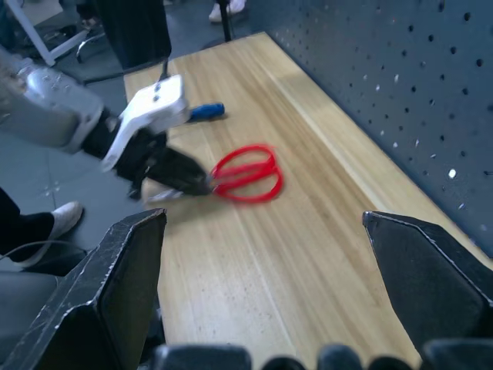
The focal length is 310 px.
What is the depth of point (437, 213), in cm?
29.5
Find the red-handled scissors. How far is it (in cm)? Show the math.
Pixel: (247, 173)
Edge pixels: (214, 179), (279, 170)
Apparent span = √((279 − 214)² + (179 − 170)²) = 66 px
Physical span ≈ 7.5 cm
Depth = focal length × physical span ÷ apparent span = 310 × 7.5 ÷ 66 = 35.2 cm
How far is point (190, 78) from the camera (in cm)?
50.8
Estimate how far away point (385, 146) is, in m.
0.36
